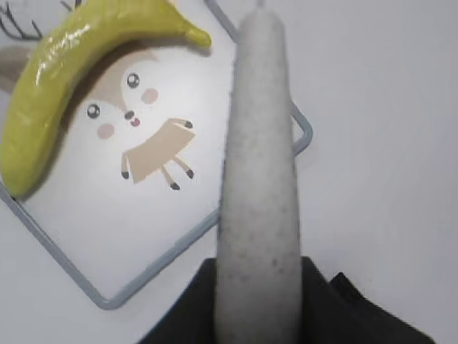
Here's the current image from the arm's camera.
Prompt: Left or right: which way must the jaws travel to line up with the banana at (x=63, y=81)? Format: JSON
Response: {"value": "left"}

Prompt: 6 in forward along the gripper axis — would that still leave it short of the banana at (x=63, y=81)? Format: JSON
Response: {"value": true}

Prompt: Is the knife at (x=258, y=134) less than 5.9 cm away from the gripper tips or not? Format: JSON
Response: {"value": true}

